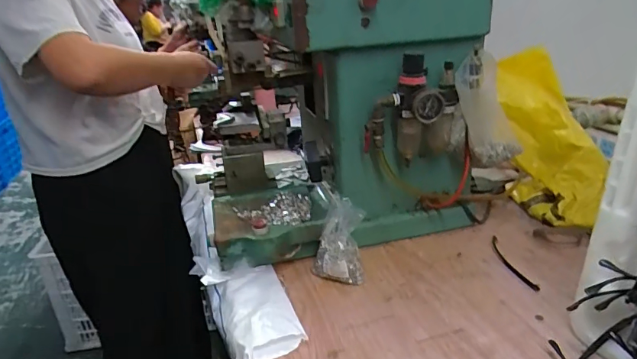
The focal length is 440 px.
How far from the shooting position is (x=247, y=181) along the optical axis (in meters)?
0.83

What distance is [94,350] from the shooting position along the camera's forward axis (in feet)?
5.13

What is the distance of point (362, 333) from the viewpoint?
0.53 m

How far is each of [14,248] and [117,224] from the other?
67.62 inches

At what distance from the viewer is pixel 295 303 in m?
0.59

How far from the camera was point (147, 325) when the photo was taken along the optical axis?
3.858ft

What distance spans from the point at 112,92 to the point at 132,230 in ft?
1.22

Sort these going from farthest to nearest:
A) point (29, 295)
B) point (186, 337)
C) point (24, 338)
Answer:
point (29, 295) → point (24, 338) → point (186, 337)

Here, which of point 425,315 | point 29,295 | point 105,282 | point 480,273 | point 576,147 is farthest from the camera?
point 29,295

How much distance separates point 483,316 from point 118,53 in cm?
70.4

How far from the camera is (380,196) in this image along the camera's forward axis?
69.2 centimetres

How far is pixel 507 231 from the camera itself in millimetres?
720

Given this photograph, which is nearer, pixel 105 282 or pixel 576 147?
pixel 576 147

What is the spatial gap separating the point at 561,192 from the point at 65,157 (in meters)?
0.92

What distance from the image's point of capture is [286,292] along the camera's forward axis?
1.995 feet

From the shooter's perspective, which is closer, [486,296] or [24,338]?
[486,296]

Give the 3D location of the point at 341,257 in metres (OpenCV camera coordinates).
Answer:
(0.032, 0.107, 0.604)

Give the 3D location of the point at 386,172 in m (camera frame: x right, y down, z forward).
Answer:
(0.103, -0.011, 0.671)

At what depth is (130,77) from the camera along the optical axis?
0.79m

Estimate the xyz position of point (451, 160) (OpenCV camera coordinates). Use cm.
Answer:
(20.5, -3.0, 67.8)

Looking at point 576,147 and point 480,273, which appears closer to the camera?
point 480,273

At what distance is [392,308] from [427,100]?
273 millimetres

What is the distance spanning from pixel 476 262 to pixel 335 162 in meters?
0.26
